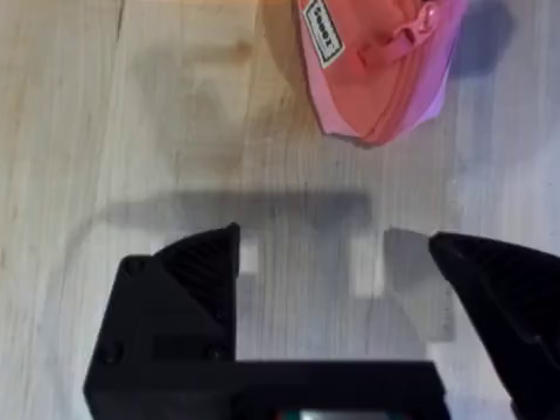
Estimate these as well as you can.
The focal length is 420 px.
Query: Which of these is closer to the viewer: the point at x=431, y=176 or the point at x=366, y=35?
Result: The point at x=366, y=35 is nearer.
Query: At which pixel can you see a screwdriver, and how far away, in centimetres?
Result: I'd need a view that shows the screwdriver, and this one doesn't.
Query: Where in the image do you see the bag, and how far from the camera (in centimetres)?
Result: x=377, y=64, 22.2 cm
